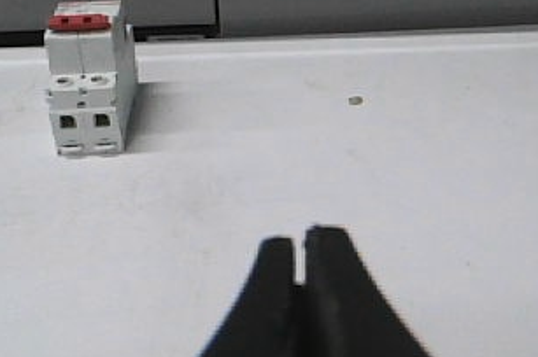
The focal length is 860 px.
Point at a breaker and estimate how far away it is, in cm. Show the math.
Location: (88, 35)
Edge pixels: (88, 3), (93, 153)
Size in the image = √((93 - 88)² + (153 - 3)²) = 150 px
True size ≈ 8.1 cm
Distance = focal length · true size / size in the image = 860 · 8.1 / 150 = 46.4 cm
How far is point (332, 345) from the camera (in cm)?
8.8
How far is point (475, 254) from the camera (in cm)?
39.0
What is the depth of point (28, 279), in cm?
38.6
